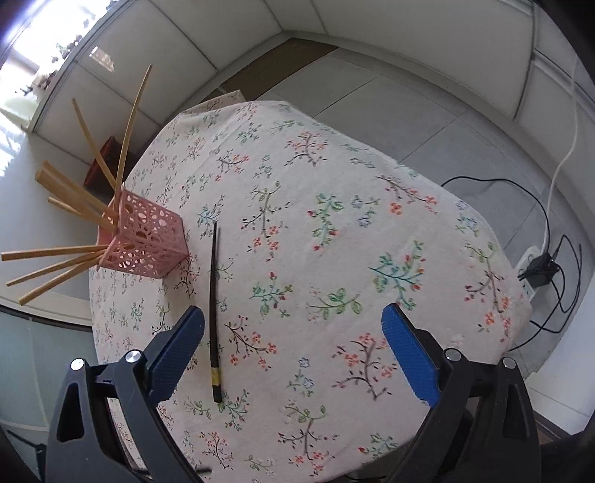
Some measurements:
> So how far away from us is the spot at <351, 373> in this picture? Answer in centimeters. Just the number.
15
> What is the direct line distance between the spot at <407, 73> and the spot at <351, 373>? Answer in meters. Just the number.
0.81
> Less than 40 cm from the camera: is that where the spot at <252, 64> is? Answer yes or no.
no
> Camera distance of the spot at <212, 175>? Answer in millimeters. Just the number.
283
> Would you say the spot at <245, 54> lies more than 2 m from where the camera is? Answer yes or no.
no
